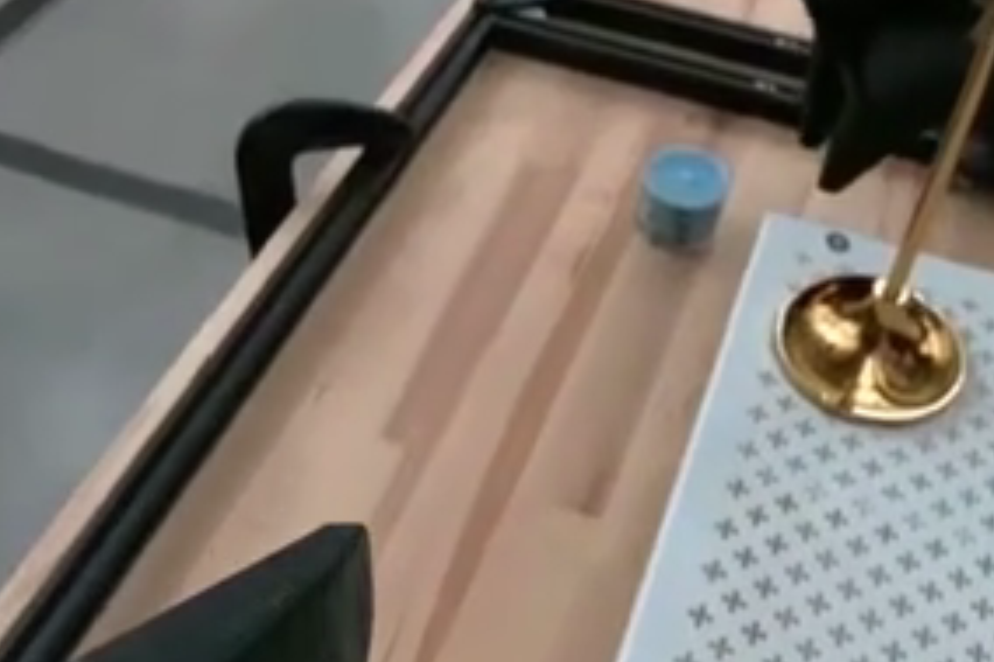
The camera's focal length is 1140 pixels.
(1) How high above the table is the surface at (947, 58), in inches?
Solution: 7.3
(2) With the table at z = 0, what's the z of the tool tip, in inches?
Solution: 13.7
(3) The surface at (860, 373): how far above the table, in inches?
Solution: 6.3
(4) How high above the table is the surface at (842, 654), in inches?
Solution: 6.1
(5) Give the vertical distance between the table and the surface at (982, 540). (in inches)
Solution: 6.1
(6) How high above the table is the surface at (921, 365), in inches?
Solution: 6.3
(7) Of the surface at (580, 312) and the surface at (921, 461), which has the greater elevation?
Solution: surface at (921, 461)
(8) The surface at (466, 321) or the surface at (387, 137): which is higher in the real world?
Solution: surface at (387, 137)
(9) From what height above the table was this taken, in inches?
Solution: 17.5
